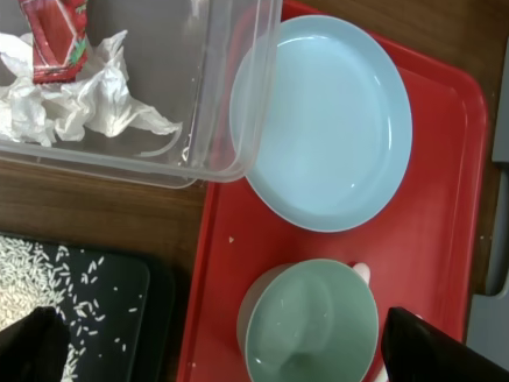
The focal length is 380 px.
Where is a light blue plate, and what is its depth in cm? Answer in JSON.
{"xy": [326, 172], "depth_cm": 34.3}
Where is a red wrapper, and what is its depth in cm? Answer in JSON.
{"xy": [52, 1], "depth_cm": 22.8}
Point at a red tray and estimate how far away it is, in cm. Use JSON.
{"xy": [412, 243], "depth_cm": 38.3}
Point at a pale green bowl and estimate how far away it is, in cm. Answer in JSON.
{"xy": [309, 327], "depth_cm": 33.4}
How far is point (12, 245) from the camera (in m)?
0.253
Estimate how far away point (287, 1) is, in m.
0.315
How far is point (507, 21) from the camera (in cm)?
44.1
